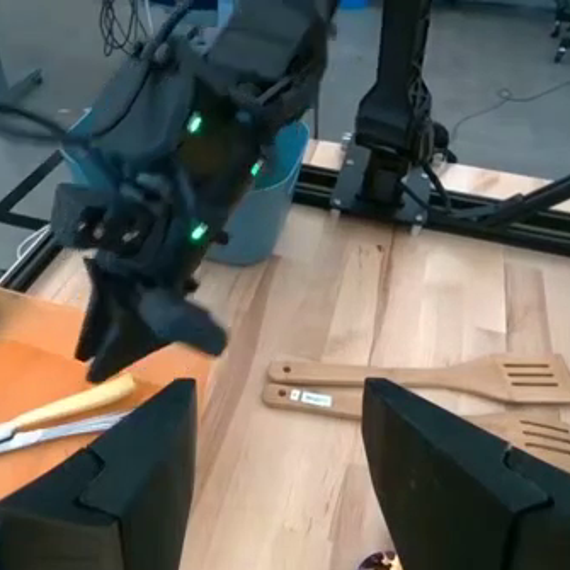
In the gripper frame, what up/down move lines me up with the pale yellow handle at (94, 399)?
down 19.4 cm
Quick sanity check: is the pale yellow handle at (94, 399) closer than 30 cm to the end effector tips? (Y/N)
N
